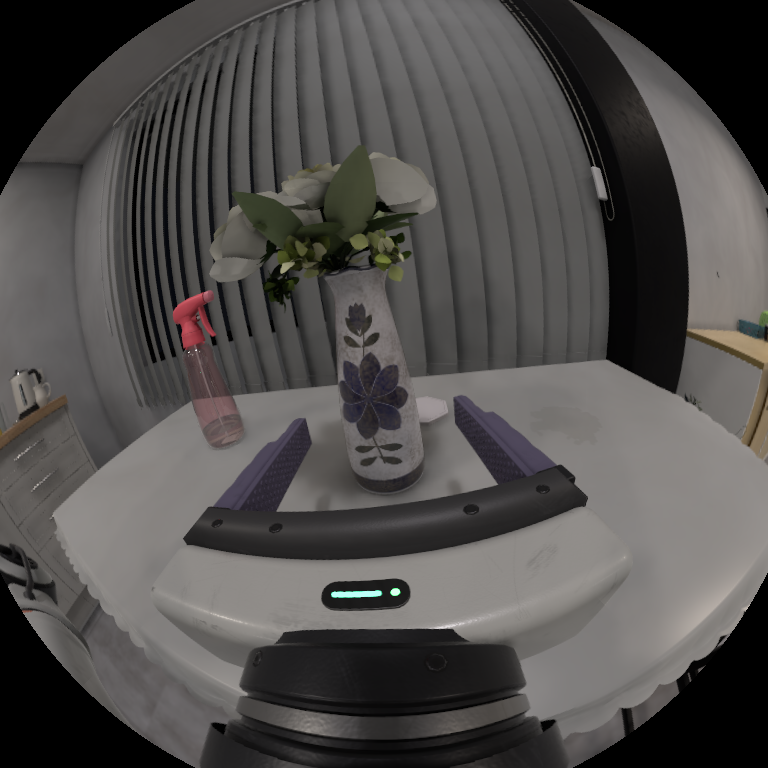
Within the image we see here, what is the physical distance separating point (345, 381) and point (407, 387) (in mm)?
55

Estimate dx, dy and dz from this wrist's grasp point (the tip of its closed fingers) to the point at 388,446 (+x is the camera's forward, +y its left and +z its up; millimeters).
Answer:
(21, -7, -26)

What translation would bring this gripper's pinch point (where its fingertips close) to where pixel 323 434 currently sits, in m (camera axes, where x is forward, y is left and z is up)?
(0.179, 0.091, -0.048)

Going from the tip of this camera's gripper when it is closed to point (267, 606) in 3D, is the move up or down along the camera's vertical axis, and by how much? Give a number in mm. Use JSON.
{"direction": "down", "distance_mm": 18}

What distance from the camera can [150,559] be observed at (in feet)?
0.491

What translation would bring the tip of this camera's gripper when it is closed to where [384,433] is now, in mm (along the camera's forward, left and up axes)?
(17, -3, -13)

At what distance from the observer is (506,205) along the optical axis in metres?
0.470

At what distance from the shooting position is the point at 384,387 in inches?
8.40

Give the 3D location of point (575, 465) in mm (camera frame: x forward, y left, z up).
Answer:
(225, -216, -92)

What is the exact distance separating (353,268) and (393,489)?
206 mm

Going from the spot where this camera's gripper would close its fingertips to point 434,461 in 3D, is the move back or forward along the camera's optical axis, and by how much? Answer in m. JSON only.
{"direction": "forward", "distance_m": 0.083}

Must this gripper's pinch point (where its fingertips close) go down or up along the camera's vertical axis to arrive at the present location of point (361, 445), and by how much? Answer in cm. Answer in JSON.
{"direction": "down", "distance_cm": 2.6}

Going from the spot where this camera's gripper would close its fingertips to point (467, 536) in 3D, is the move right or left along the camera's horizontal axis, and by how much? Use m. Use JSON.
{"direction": "right", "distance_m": 0.024}

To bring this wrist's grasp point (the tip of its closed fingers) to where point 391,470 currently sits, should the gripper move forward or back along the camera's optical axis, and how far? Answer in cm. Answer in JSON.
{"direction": "forward", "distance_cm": 2.9}

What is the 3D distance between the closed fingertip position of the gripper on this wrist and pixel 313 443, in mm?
196

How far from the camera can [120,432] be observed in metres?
1.078

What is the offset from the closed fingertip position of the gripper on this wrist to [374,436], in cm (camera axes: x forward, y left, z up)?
(1.7, 0.6, -1.6)

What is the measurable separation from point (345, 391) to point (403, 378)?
2.04 inches

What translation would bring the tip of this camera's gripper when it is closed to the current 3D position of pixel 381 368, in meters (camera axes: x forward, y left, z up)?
(0.003, -0.001, 0.043)

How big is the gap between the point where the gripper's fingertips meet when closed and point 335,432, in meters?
0.199
